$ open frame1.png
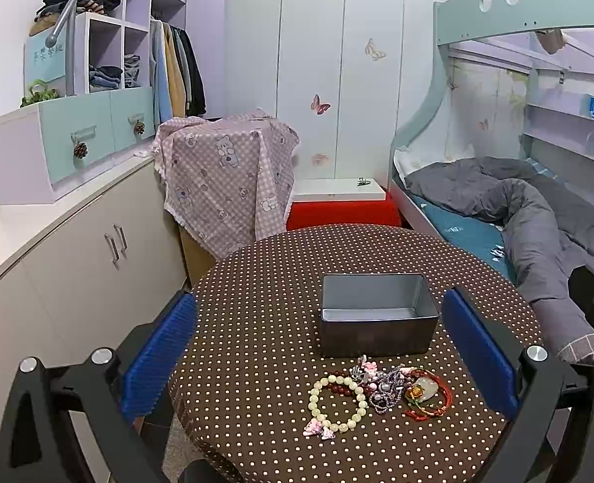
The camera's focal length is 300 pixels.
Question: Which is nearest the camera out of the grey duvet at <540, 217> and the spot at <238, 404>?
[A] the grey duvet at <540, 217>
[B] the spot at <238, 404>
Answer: [B]

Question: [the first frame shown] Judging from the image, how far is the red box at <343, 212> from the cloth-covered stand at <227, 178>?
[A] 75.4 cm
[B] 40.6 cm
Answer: [A]

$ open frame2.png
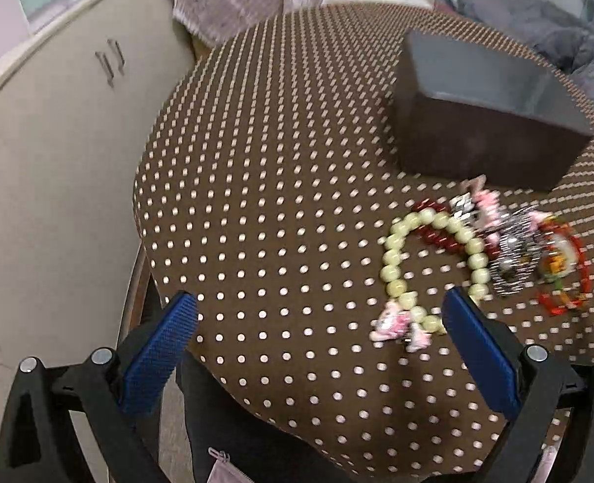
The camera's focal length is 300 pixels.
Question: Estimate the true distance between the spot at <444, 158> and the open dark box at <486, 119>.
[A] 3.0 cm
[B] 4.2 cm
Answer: [B]

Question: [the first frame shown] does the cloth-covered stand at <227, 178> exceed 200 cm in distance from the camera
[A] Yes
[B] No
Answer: [B]

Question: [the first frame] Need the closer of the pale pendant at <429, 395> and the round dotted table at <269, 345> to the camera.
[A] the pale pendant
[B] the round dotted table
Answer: [A]

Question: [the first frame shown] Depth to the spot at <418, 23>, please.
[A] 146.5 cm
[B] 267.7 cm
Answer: [A]

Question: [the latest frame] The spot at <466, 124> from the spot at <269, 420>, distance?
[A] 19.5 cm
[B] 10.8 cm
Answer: [A]

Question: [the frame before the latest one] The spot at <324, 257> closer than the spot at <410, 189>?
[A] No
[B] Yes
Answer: [B]

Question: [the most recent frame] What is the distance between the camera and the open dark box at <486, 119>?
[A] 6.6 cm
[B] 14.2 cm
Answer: [B]

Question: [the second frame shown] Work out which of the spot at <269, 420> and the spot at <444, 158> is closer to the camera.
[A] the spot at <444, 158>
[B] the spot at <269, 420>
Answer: [B]

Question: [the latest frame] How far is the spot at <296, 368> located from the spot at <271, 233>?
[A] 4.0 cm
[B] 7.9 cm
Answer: [B]

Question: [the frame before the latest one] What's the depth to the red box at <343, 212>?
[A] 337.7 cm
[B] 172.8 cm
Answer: [B]

